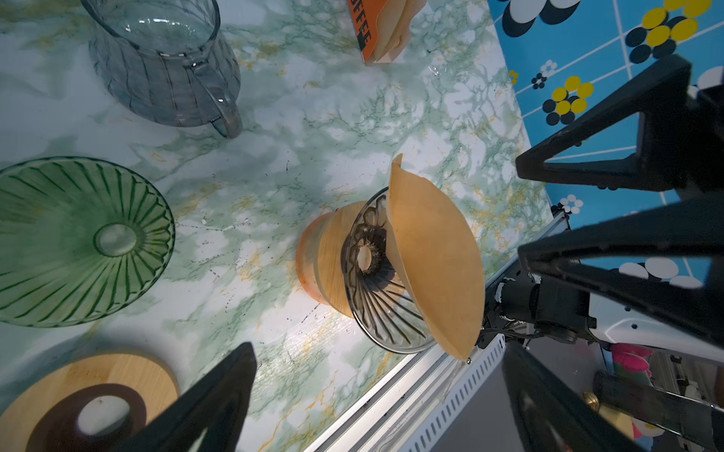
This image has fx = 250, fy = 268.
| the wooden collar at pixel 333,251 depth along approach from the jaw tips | 11.7 cm |
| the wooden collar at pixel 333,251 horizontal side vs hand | left |
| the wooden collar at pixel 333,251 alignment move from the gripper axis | left: 3.5 cm, down: 3.8 cm |
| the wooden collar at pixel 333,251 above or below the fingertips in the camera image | above |
